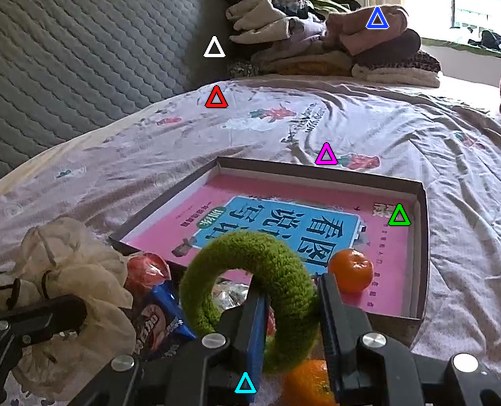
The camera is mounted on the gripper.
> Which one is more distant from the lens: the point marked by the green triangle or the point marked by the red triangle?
the point marked by the red triangle
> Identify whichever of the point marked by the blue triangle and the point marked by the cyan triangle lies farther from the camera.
the point marked by the blue triangle
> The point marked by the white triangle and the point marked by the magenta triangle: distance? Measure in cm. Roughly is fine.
approx. 108 centimeters
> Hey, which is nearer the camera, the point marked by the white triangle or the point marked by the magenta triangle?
the point marked by the magenta triangle
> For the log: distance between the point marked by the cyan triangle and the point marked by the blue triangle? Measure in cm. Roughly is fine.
approx. 134 centimeters
